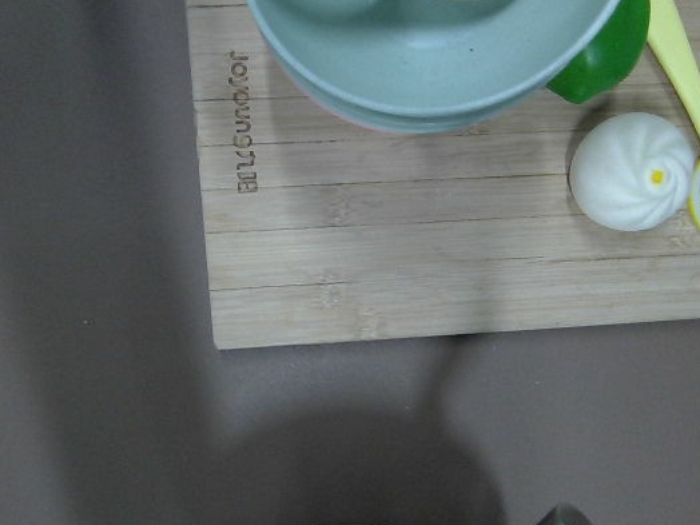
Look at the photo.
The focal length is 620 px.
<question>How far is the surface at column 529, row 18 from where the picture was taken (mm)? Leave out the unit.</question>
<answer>235</answer>
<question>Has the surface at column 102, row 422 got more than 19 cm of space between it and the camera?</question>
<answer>yes</answer>
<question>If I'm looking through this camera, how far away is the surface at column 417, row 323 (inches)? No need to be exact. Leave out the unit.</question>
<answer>13</answer>
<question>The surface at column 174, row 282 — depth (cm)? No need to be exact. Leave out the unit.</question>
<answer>34</answer>
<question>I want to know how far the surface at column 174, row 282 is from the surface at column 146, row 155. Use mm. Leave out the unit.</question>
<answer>70</answer>
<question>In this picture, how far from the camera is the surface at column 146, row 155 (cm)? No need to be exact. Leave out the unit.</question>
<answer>33</answer>
